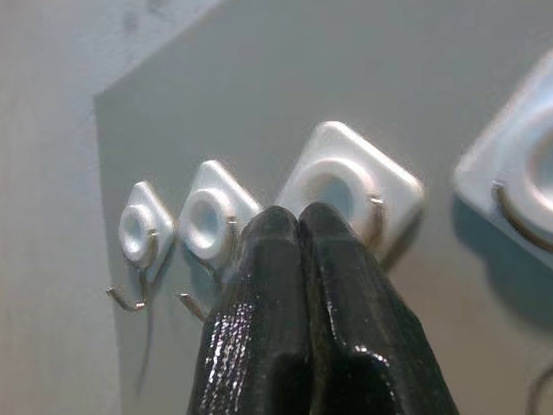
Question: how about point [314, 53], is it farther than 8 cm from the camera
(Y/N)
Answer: Y

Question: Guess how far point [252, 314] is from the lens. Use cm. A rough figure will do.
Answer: 6

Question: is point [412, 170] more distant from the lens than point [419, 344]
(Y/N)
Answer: Y

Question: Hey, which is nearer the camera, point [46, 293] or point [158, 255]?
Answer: point [158, 255]

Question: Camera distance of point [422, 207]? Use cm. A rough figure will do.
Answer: 11

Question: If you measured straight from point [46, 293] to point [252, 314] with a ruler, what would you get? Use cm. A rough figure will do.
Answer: 36

